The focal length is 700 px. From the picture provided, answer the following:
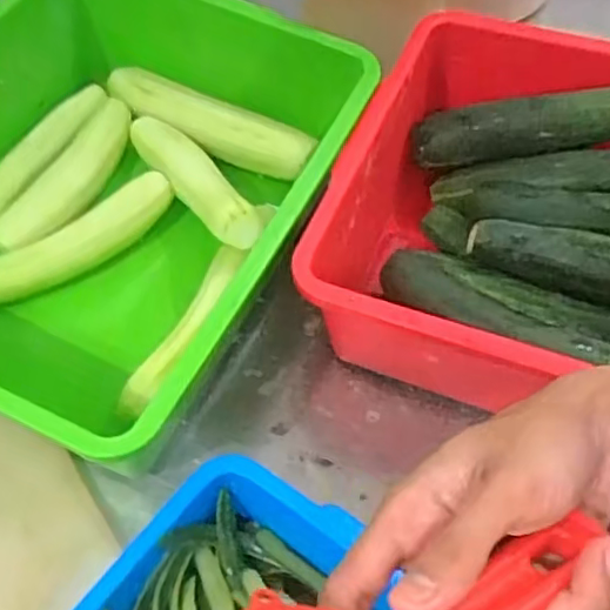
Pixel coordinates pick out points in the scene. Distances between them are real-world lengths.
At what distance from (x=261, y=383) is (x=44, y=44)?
343 millimetres

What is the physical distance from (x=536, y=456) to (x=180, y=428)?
0.32 metres

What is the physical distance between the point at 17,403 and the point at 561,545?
0.970 ft

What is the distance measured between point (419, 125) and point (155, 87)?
0.783ft

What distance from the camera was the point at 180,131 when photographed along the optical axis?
64.0 cm

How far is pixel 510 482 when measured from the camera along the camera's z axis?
10.07 inches

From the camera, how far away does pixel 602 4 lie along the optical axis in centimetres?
88.6

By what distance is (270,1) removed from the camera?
0.85 metres

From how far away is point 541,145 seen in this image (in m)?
0.59

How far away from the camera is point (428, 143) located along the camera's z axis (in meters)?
0.61

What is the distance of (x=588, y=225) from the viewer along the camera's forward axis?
54.8 centimetres

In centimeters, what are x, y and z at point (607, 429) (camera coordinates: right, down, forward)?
(12.6, 5.2, 29.6)

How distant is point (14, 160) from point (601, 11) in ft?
2.37

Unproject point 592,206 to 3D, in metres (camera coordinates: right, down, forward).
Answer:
(0.223, -0.076, 0.557)

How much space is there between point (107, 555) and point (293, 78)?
1.372 ft

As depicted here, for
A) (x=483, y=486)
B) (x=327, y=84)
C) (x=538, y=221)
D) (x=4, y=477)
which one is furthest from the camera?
(x=327, y=84)

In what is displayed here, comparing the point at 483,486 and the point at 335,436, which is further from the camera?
the point at 335,436

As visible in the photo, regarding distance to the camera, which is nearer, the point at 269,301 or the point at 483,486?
the point at 483,486

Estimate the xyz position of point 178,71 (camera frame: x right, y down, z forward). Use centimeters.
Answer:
(-11.9, -21.8, 66.3)

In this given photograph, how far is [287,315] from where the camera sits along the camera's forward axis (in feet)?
1.95

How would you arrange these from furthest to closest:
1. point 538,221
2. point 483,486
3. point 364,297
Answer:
point 538,221
point 364,297
point 483,486

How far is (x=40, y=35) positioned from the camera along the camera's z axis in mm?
592

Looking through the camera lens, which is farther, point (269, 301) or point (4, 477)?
point (269, 301)
